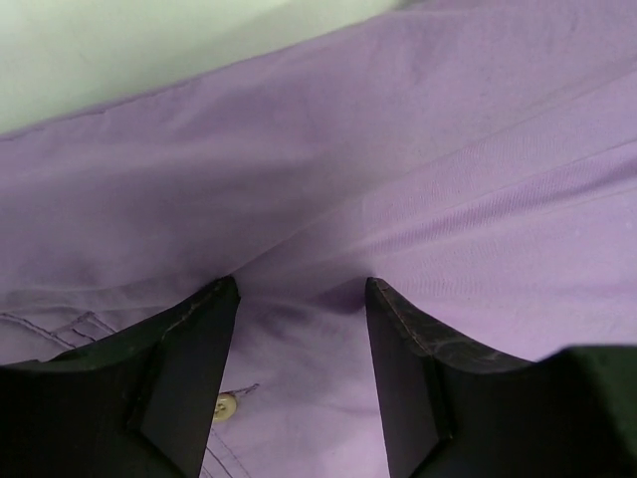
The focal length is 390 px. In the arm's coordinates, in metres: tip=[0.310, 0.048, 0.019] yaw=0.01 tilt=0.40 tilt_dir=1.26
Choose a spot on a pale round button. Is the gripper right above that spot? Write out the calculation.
Pale round button: pixel (226, 402)
Where the gripper would land: (296, 286)
Error right in the picture ≈ -0.030 m
Error up in the picture ≈ -0.045 m
Picture right, in the arm's axes = (cos(yaw), sin(yaw)) = (cos(0.01), sin(0.01)) = (1.000, 0.010)
Picture up, in the arm's axes = (-sin(yaw), cos(yaw)) = (-0.010, 1.000)
Move = error right × picture right + error up × picture up = -0.030 × (1.000, 0.010) + (-0.045) × (-0.010, 1.000) = (-0.030, -0.045) m
Target = tip + move = (0.310, 0.048) + (-0.030, -0.045) = (0.280, 0.003) m
Distance to move = √((-0.030)² + (-0.045)²) = 0.054 m
Lined up (within 0.02 m)? 0.054 ≥ 0.02, so no
